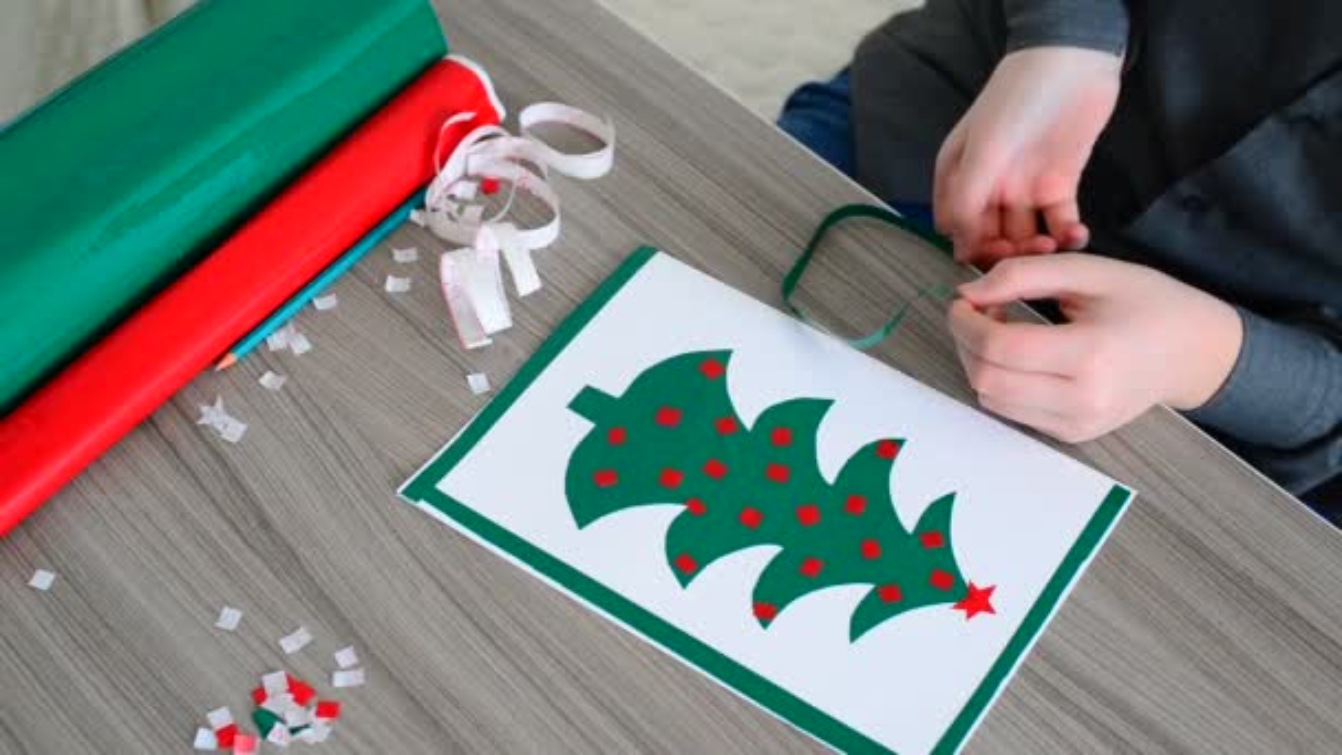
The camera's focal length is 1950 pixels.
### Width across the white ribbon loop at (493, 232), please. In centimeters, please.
6.6

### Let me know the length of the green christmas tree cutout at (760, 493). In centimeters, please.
21.1

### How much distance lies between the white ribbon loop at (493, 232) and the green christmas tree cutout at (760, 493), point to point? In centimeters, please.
18.8

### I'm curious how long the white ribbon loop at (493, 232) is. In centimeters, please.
12.4

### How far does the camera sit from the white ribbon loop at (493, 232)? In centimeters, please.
95.0

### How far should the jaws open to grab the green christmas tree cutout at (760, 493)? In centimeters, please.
10.0

